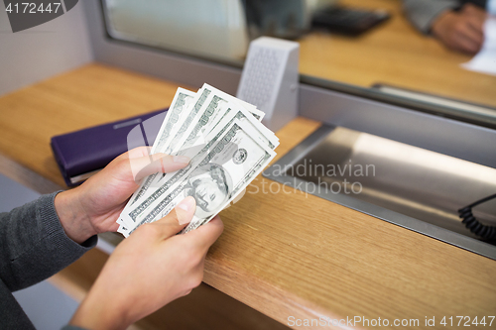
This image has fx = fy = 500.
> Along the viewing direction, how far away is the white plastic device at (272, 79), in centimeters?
76.1 centimeters
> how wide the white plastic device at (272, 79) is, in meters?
0.089 meters
